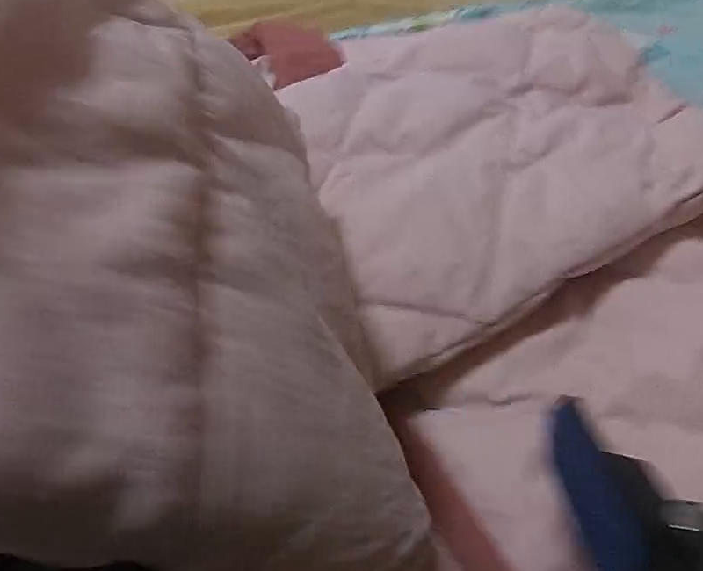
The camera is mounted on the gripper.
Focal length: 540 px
### What distance is the point at (x=34, y=256) from the camera at?
The depth is 7.2 cm.

### What distance is the sleeve located at (x=3, y=209) from the camera at?
The depth is 7.2 cm.

### What distance is the point at (x=409, y=342) from the camera at?
The depth is 17.4 cm.

### What distance is the point at (x=663, y=422) from the camera at?
The depth is 14.7 cm.

### What distance is the point at (x=258, y=364) from the camera at?
The depth is 9.0 cm.

### What distance is the point at (x=690, y=154) from the camera at?
The depth is 22.6 cm.

### Calculate the distance from the point at (x=690, y=154) to the point at (x=540, y=390).
15.8 cm or so.

